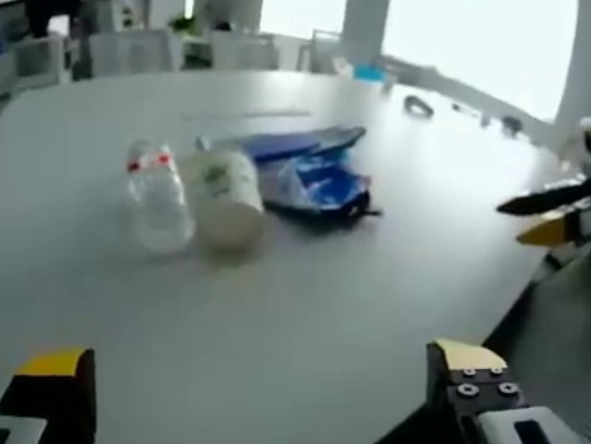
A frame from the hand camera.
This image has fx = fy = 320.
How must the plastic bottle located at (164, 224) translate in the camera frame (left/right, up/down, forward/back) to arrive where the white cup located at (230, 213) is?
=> 5.6 cm right, 0.9 cm up, 0.4 cm back
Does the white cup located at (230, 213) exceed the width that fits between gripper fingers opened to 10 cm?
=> no
